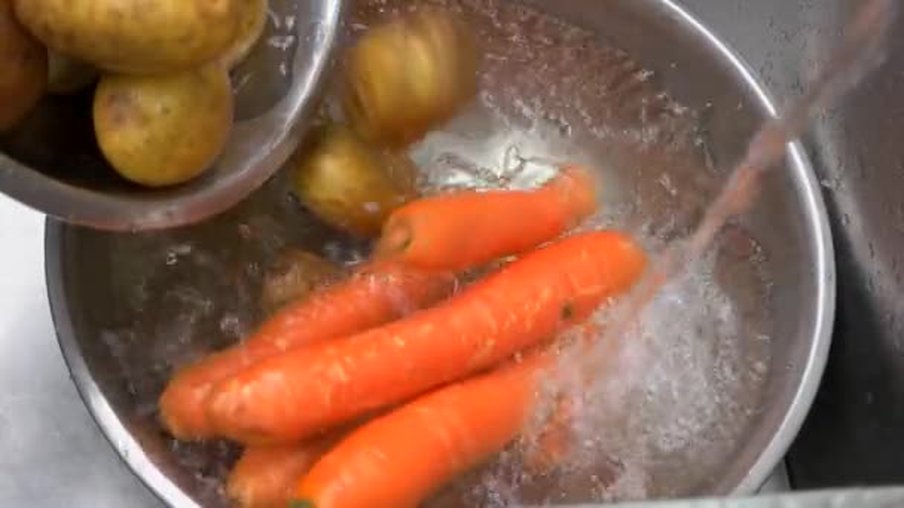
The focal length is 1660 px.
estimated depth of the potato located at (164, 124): 62.4 cm
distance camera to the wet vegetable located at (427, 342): 69.9 cm
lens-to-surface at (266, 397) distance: 66.9 cm
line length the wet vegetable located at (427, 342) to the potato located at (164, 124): 15.1 cm
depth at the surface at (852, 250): 78.1 cm
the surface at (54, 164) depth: 63.9 cm
